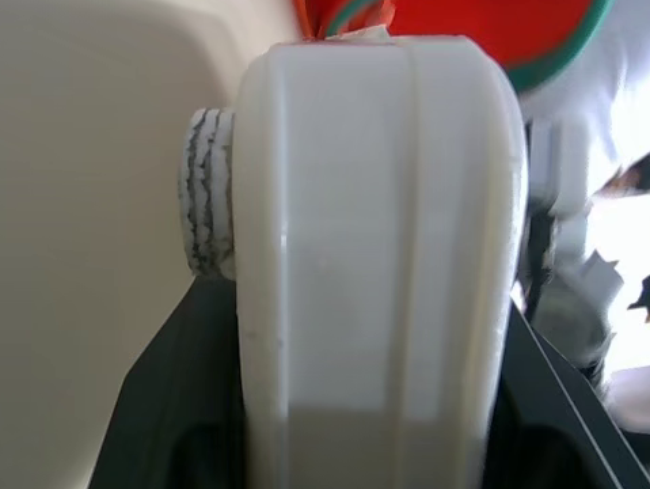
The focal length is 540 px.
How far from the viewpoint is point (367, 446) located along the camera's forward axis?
0.06 metres

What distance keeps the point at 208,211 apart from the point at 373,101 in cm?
2.4

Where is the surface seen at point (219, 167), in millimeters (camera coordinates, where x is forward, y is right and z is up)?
(64, -13, 9)

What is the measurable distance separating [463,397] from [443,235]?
0.02 metres

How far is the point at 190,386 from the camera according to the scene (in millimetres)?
60

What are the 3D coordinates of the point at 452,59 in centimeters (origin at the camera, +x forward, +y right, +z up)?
(6.1, 1.4, 2.1)

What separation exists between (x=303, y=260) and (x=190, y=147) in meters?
0.02

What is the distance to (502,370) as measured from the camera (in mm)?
64

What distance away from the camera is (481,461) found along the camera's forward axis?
6.1 centimetres

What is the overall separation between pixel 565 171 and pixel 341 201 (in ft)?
0.69

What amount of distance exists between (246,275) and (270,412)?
15 mm

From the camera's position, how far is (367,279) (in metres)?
0.06

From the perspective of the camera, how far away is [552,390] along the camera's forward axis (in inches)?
2.47

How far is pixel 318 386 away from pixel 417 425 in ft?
0.04

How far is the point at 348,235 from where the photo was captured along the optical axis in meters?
0.06

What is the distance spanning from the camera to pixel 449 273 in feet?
0.19

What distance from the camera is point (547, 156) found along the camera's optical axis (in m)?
0.24

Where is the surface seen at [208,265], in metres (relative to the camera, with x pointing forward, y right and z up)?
(0.067, -0.015, -0.003)
